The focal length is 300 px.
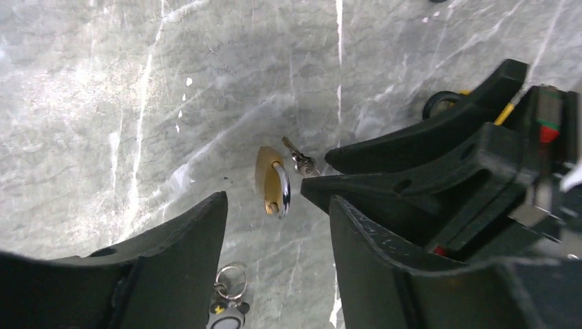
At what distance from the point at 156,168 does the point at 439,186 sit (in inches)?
6.27

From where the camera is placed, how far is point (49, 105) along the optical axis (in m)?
0.160

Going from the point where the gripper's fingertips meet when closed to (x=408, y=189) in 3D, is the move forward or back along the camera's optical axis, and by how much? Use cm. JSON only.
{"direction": "back", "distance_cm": 1.9}

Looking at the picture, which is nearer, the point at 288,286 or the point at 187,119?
the point at 187,119

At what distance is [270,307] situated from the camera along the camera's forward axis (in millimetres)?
240

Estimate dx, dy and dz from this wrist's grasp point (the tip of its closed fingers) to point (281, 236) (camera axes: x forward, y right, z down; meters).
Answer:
(0.077, 0.000, 0.036)

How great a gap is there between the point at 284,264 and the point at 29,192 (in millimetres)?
171

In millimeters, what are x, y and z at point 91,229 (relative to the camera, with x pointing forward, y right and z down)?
(183, -124, 39)

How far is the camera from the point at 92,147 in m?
0.172

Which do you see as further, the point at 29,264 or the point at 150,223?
the point at 150,223

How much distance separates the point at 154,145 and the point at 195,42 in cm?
6.7

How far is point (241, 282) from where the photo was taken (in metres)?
0.226

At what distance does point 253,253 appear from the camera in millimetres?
223

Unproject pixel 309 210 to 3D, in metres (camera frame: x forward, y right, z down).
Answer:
(0.228, 0.015, 0.034)

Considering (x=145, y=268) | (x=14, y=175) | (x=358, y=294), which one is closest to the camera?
(x=145, y=268)

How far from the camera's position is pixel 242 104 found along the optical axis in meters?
0.192

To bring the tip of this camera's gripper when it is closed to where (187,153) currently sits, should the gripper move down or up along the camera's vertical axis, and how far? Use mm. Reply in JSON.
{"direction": "up", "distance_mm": 25}

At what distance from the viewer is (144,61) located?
169 millimetres

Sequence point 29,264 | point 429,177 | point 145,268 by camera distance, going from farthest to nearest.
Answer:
point 429,177 → point 145,268 → point 29,264

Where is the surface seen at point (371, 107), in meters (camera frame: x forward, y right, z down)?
(0.221, 0.061, -0.044)

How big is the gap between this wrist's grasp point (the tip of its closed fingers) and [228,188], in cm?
6.5

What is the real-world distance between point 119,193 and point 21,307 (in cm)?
15.9

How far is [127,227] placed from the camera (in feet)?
0.623

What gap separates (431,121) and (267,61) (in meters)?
0.105

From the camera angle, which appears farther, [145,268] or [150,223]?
[150,223]

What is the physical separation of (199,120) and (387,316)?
158 mm

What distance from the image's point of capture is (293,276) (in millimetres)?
239
